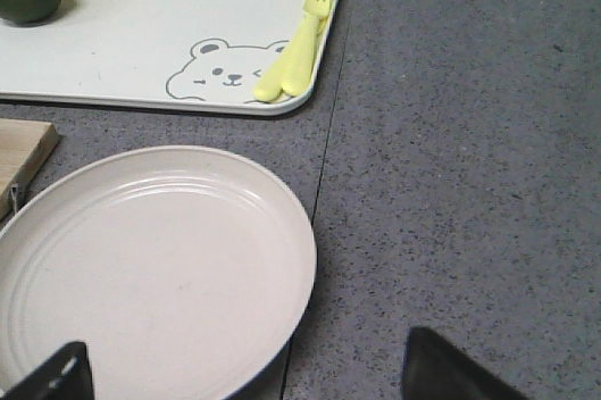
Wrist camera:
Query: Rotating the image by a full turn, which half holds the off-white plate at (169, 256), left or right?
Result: Left
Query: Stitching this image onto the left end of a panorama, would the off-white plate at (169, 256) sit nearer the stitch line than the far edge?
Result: No
